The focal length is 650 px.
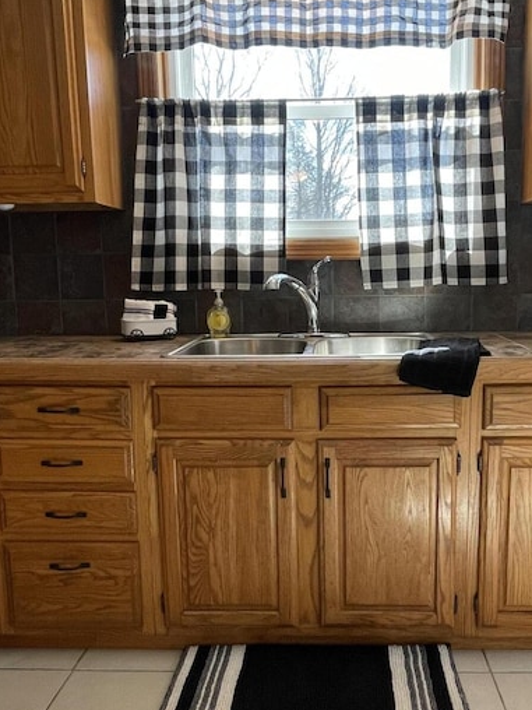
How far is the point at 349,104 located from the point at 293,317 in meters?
0.82

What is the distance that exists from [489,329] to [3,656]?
6.49 ft

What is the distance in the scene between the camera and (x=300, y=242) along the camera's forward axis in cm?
245

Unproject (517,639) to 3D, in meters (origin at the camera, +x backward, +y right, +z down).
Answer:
(-1.93, 0.77, 0.87)

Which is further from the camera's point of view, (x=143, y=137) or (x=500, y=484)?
(x=143, y=137)

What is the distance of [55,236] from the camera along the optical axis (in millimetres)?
2554

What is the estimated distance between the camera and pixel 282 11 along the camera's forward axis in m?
2.29

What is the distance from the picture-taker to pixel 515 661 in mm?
1909

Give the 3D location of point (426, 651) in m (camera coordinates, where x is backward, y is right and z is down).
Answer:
(-1.95, 0.49, 0.91)

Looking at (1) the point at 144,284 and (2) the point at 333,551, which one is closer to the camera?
(2) the point at 333,551

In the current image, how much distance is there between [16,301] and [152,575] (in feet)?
3.95

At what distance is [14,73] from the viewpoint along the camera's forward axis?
7.06 feet

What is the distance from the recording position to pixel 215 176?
242cm

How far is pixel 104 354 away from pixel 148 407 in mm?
228

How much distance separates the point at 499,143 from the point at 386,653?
5.70 feet

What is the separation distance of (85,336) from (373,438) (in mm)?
1223

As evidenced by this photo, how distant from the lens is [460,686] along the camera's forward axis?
1794mm

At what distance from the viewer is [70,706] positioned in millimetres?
1848

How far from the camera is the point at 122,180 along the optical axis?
8.19 feet

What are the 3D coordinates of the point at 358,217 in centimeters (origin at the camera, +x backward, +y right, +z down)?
(-239, 34, -51)
